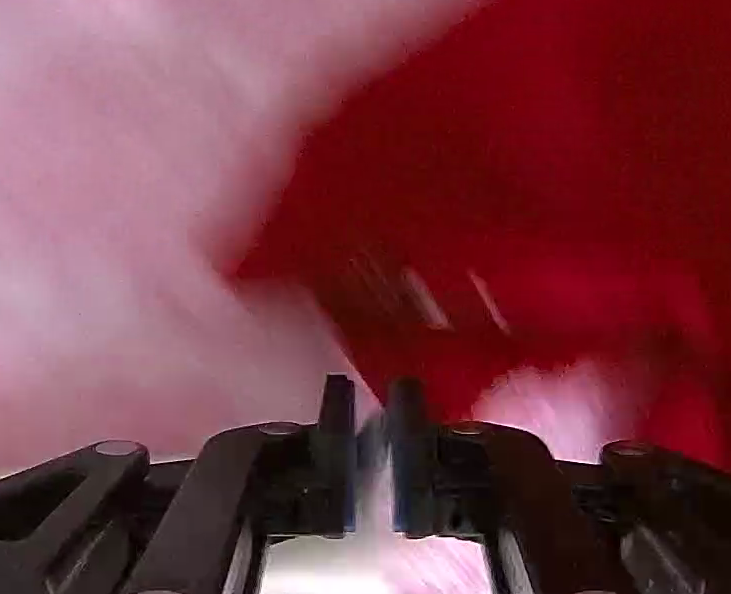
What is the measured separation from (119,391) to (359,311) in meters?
0.094

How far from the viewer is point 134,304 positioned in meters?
0.246

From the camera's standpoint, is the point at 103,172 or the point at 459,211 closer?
the point at 459,211

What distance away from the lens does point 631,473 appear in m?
0.084

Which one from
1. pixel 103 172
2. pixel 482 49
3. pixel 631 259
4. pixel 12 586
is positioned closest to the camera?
pixel 12 586

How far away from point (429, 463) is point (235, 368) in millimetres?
133

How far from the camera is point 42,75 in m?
0.317

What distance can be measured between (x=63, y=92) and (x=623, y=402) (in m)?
0.267

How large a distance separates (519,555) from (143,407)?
18.2 centimetres

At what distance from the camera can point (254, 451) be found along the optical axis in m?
0.091

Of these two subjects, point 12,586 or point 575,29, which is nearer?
point 12,586

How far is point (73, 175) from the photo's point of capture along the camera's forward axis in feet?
0.926

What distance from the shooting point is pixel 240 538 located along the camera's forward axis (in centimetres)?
7.3

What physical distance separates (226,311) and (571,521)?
0.566ft

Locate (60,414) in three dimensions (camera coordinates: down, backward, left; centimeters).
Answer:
(4.2, -23.8, 10.3)

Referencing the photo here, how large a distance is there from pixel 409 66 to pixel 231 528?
0.147m

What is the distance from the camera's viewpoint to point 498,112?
17.0 centimetres

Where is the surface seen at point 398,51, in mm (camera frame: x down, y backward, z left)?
(-67, -198, -9)

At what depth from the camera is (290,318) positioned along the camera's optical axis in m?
0.224

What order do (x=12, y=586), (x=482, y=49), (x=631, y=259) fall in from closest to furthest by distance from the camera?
(x=12, y=586), (x=631, y=259), (x=482, y=49)

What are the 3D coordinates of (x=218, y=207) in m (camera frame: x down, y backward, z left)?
(-0.030, -0.250, 0.050)

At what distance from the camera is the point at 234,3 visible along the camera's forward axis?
11.42 inches
